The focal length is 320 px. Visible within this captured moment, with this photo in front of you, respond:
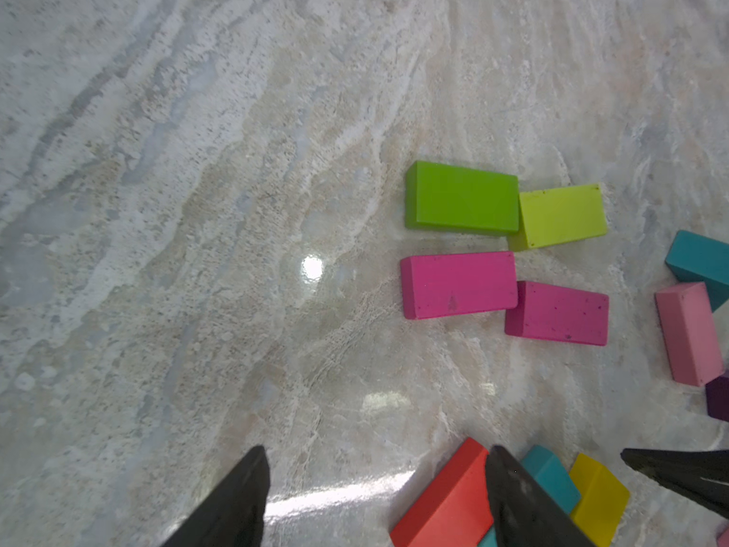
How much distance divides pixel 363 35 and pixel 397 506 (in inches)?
8.90

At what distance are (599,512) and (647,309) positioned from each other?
12.5 centimetres

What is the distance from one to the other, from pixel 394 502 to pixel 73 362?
0.495ft

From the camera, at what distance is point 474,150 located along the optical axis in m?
0.182

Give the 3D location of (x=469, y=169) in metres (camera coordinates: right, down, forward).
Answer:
(0.054, -0.050, 0.163)

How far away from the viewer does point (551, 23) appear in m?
0.203

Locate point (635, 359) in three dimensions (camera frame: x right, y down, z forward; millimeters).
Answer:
(180, 53, 204)

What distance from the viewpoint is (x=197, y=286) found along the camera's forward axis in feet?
0.467

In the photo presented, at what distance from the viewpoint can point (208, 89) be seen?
0.487 ft

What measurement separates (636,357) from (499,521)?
191 mm

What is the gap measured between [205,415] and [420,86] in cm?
18.5

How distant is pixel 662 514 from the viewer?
0.202 meters

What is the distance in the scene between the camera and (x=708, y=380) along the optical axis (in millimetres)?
200

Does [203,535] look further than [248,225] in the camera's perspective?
No

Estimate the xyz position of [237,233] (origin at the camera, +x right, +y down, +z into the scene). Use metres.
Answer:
(-0.057, -0.017, 0.148)

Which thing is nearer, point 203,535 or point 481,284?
point 203,535

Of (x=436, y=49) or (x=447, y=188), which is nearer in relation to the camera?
(x=447, y=188)

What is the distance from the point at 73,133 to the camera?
0.442 feet

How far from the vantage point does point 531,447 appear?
0.590 feet

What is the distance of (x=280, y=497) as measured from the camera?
0.476ft

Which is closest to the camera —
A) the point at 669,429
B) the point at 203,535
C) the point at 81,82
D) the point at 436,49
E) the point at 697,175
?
the point at 203,535

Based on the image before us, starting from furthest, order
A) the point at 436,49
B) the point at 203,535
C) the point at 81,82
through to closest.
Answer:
the point at 436,49
the point at 81,82
the point at 203,535

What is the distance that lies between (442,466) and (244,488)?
122 mm
